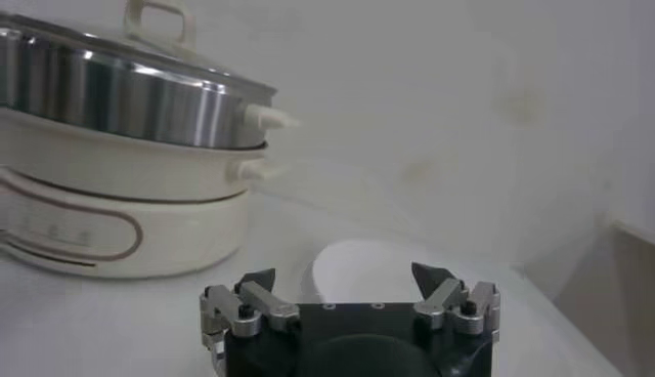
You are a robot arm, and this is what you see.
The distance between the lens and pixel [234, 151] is 35.3 cm.
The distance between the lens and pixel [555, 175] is 65.9 cm.
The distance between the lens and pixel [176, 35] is 70.0 cm.
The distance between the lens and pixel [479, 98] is 64.9 cm.
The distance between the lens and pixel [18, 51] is 26.4 cm.
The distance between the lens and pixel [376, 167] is 70.0 cm.
